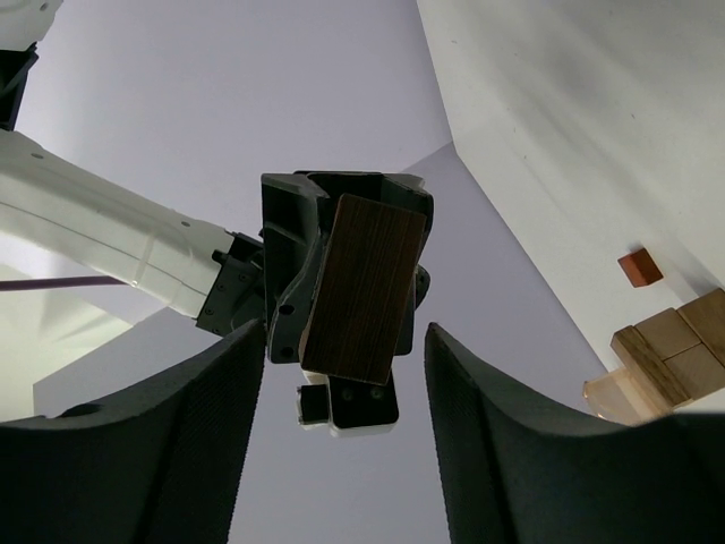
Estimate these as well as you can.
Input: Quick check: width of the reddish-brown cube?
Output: 0.023 m
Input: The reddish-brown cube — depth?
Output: 0.379 m
